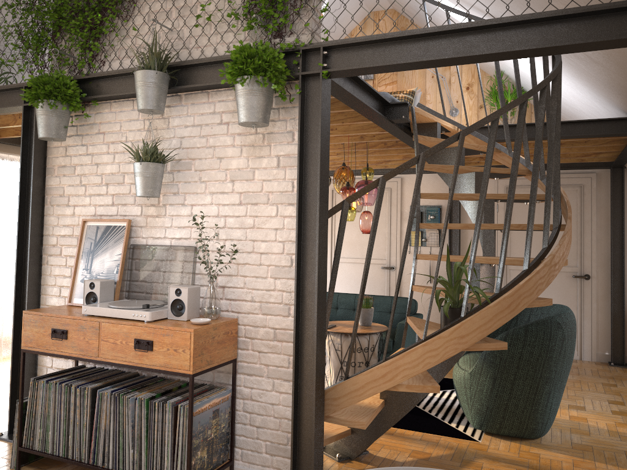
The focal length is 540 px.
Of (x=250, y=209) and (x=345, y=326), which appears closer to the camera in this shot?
(x=250, y=209)

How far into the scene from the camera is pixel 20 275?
3.89 metres

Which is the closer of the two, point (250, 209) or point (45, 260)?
point (250, 209)

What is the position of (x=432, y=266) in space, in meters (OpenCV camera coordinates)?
(1.64, 0.75, 7.47)

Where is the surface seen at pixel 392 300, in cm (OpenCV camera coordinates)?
(91, 101, 621)

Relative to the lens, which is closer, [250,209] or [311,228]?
[311,228]

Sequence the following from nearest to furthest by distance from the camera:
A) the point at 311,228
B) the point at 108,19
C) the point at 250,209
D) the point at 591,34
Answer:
the point at 591,34 → the point at 311,228 → the point at 250,209 → the point at 108,19

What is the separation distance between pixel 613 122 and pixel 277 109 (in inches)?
122

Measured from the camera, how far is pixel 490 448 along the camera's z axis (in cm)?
379

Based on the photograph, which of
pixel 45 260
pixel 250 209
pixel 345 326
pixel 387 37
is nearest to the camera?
pixel 387 37

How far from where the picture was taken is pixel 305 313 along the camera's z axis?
300 centimetres

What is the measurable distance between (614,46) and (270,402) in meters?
2.53

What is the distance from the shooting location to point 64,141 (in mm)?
3864

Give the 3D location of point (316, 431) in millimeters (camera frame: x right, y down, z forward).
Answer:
(18, 1176, 2908)

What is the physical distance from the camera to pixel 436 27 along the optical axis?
2.78m

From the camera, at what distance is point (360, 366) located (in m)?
4.82

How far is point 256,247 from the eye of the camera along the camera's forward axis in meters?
3.19

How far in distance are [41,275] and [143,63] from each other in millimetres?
1735

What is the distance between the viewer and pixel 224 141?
3315 millimetres

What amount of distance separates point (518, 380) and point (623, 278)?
3.45 m

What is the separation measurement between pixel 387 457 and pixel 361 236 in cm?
449

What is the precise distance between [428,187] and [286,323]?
4.89m

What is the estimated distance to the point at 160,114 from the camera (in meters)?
3.40
